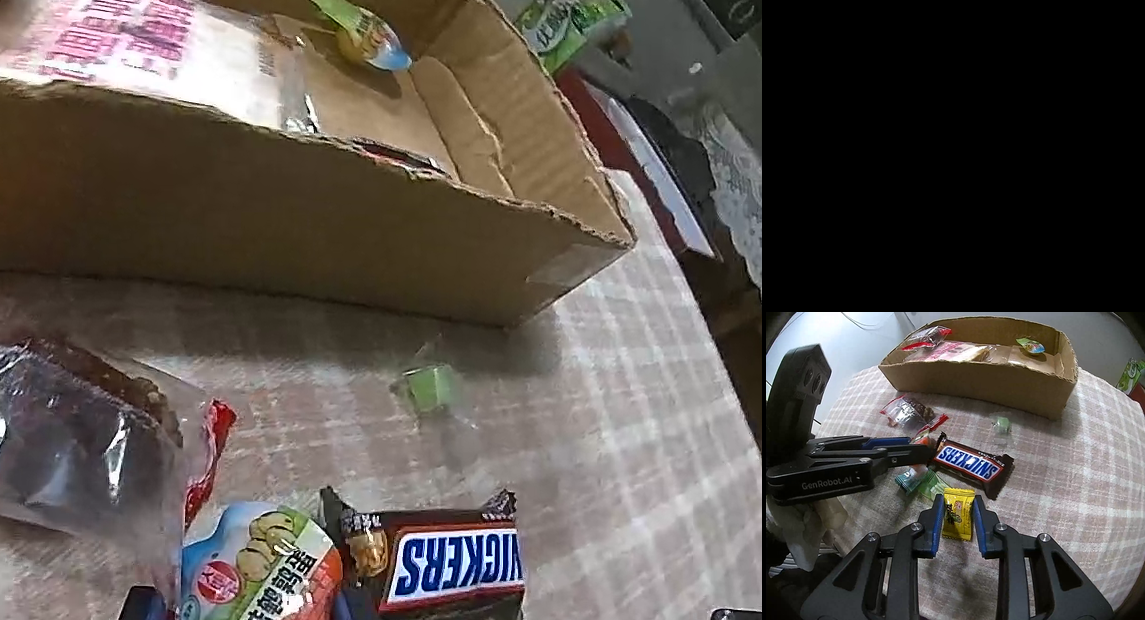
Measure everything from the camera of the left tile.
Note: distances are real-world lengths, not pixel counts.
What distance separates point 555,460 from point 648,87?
1.09m

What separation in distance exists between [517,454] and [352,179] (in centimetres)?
11.9

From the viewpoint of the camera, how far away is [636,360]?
30.5 centimetres

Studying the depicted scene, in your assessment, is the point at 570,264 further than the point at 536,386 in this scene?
No

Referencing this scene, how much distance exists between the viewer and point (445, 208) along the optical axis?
0.15 meters

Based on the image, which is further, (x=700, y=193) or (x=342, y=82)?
(x=700, y=193)

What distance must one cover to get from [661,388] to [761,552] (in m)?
0.13

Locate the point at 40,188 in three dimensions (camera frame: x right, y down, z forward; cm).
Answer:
(-6.4, -2.7, 10.6)

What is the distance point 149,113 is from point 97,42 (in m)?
0.06

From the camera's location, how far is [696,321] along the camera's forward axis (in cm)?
40.0

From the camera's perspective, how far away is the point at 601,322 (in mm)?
297

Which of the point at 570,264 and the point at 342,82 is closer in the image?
the point at 570,264

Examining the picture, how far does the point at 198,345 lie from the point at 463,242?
75 mm

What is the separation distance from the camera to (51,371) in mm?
100

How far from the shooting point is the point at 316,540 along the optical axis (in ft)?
0.39

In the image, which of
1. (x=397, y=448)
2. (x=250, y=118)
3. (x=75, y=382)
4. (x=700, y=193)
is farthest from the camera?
(x=700, y=193)

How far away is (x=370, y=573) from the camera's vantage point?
12.6 centimetres

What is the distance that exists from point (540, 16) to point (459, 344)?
783 millimetres

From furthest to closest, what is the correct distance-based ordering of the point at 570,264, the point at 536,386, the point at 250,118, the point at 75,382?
the point at 536,386 → the point at 570,264 → the point at 250,118 → the point at 75,382

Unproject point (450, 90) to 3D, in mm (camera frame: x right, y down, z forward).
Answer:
(37, -105, 283)

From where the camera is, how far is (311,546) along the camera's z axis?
0.381 ft

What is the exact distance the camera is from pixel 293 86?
0.580 ft

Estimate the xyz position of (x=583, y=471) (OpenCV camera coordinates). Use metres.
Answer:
(0.081, 0.058, 0.225)
